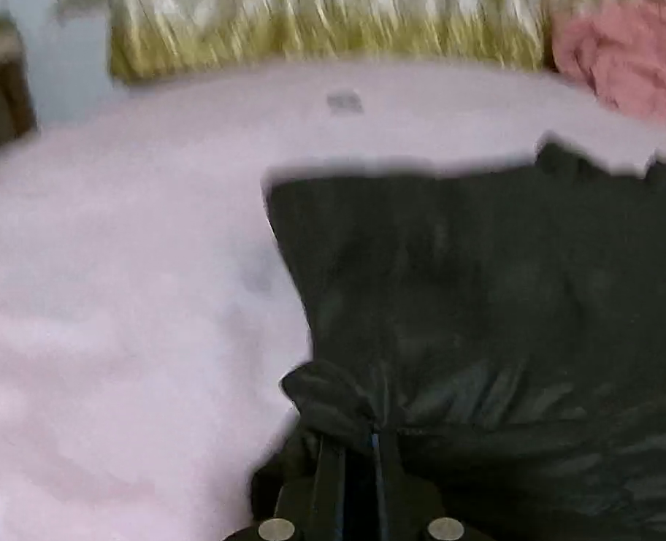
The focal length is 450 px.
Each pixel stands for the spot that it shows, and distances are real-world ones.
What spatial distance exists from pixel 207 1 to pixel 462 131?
0.823 m

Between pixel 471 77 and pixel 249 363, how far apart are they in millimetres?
881

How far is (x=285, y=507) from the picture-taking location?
8.4 centimetres

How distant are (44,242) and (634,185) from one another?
49.6 cm

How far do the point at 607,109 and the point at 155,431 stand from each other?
948 mm

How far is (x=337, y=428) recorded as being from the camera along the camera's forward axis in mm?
111

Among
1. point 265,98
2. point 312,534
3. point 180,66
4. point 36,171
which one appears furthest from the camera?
point 180,66

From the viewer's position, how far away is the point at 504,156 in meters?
0.435

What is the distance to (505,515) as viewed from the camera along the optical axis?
11.7 cm

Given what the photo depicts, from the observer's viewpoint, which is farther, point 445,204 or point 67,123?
point 67,123

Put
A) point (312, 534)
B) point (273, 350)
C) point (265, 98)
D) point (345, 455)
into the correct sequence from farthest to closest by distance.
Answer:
point (265, 98) → point (273, 350) → point (345, 455) → point (312, 534)

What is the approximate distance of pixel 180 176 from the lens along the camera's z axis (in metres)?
0.402

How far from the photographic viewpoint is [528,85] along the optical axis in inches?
33.12

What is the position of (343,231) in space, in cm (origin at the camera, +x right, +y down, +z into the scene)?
(0.5, -1.9, 21.9)

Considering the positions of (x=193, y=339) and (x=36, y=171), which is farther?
(x=36, y=171)

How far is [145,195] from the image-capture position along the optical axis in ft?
1.209

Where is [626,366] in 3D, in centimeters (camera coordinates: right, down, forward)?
(12.8, 3.8, 16.1)

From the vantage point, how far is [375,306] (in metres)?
0.184

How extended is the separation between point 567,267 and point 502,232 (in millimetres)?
43

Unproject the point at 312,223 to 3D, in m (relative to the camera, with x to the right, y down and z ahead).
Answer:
(-0.010, -0.025, 0.231)

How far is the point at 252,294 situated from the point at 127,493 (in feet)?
0.411

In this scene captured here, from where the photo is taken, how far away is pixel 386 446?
106 mm

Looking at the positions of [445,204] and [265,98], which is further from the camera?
[265,98]
